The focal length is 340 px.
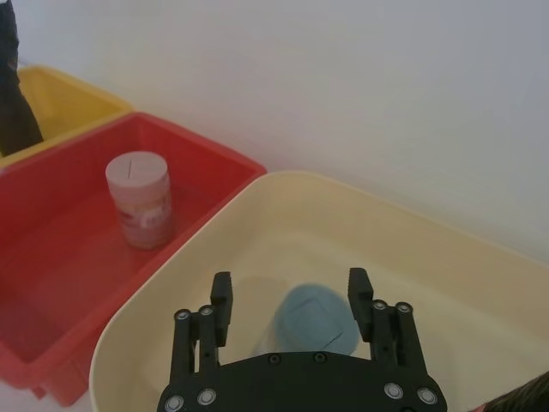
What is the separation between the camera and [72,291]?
0.285m

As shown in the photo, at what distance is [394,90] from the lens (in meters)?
0.317

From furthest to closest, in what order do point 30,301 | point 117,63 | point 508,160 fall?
point 117,63, point 508,160, point 30,301

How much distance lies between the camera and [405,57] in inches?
11.74

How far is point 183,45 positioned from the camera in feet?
1.329

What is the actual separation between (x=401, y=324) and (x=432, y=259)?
0.662 ft

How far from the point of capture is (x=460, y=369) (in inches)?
11.00

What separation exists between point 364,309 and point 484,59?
243 mm

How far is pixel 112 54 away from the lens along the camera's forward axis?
1.542ft

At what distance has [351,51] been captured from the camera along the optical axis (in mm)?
317

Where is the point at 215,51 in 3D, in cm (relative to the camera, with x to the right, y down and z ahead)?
(-6.8, -17.7, 38.7)

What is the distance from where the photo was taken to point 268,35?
0.347 meters

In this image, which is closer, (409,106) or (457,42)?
(457,42)

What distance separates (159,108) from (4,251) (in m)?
0.265

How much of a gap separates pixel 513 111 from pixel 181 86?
0.367 m

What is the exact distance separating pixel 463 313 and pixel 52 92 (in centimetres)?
54.8

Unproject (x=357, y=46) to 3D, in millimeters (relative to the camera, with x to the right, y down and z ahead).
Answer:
(76, -147, 312)

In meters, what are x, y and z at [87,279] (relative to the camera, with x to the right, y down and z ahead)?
(-0.164, 0.065, 0.295)

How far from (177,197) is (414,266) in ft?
0.862

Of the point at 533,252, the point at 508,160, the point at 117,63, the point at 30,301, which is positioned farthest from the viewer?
the point at 117,63

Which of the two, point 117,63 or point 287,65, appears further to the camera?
point 117,63

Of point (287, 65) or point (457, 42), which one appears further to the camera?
point (287, 65)

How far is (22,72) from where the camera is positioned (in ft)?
1.375
